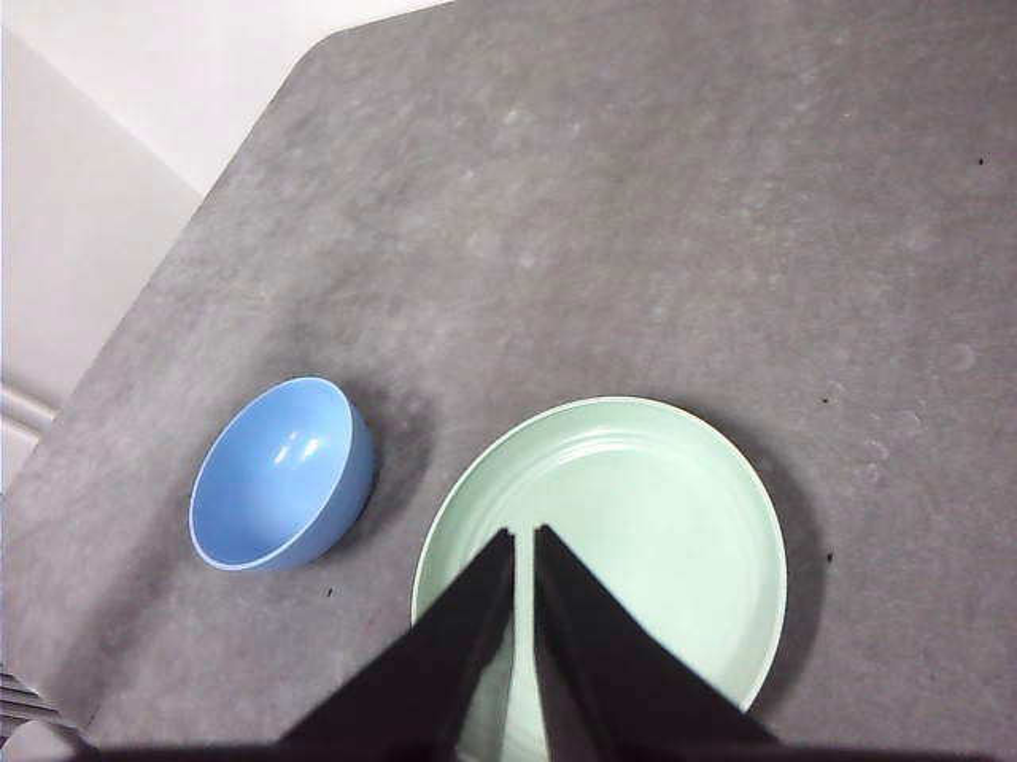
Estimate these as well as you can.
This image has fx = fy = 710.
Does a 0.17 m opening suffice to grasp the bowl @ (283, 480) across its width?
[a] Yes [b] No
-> a
